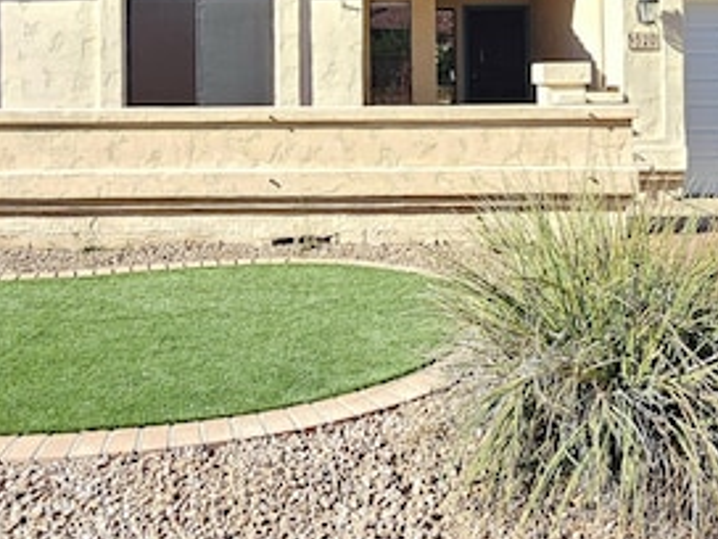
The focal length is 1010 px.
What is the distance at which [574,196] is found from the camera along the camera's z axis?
6489 millimetres

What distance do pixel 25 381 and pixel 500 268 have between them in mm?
3042

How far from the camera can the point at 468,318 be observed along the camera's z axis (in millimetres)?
5376

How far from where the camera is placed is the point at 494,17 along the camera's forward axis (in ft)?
61.1

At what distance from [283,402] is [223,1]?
10088mm

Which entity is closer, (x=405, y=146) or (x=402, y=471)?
(x=402, y=471)

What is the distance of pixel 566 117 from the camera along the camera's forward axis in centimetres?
1117

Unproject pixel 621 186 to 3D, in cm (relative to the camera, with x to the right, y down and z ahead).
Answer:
(295, -92, 1108)

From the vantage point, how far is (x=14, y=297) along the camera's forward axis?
8.89 metres

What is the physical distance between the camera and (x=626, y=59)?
498 inches

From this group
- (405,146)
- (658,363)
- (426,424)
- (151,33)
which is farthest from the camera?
(151,33)

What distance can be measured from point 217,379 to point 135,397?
505mm

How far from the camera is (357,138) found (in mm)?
11215

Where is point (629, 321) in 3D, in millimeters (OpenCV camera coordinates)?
(1266, 241, 4683)

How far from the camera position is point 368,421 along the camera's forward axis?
5.64 m

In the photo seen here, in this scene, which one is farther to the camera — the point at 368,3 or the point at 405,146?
the point at 368,3

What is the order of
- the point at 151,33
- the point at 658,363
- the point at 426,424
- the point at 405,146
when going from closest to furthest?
the point at 658,363 < the point at 426,424 < the point at 405,146 < the point at 151,33

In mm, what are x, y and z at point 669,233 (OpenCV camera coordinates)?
(1624, -181, 5168)

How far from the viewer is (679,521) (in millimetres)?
4159

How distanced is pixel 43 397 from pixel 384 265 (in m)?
4.31

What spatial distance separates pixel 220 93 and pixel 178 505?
432 inches

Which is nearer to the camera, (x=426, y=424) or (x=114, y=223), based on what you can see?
(x=426, y=424)

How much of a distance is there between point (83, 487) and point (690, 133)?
32.8 feet
